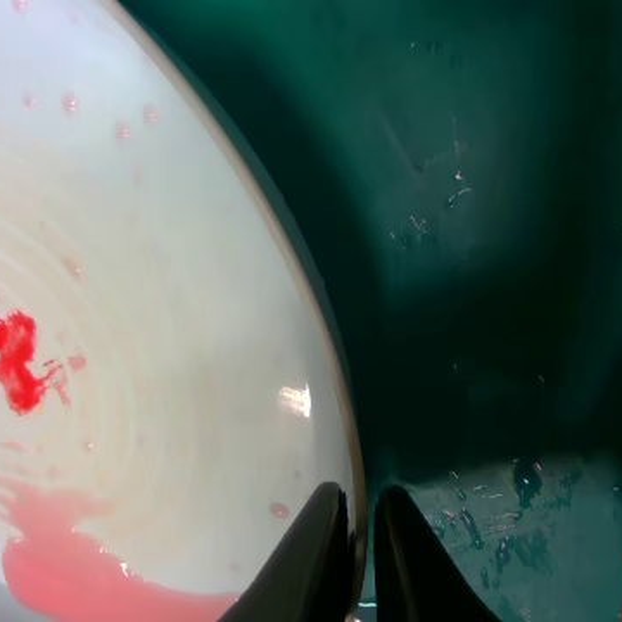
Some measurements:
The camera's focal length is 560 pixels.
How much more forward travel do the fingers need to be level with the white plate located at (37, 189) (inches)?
0.9 in more.

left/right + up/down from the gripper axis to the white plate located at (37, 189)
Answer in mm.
The gripper should go 56 mm left and 50 mm up.

